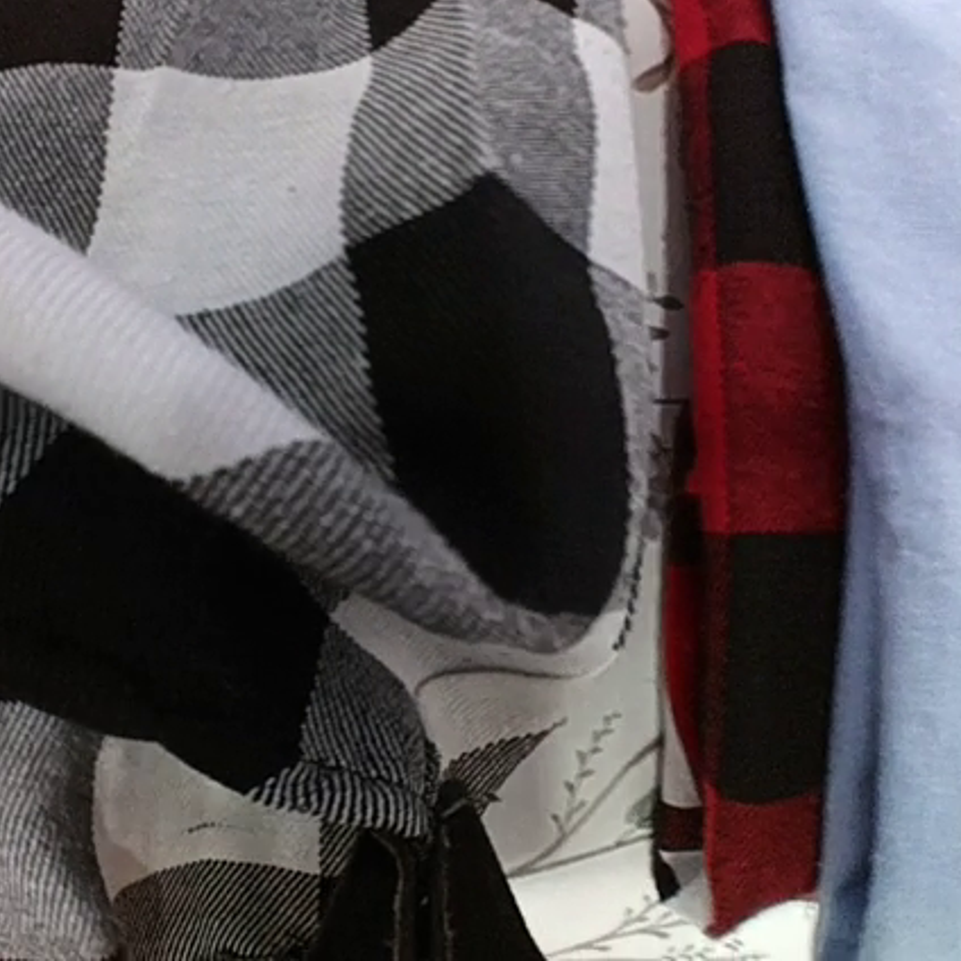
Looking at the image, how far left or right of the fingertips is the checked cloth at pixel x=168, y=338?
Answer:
0.8 in left
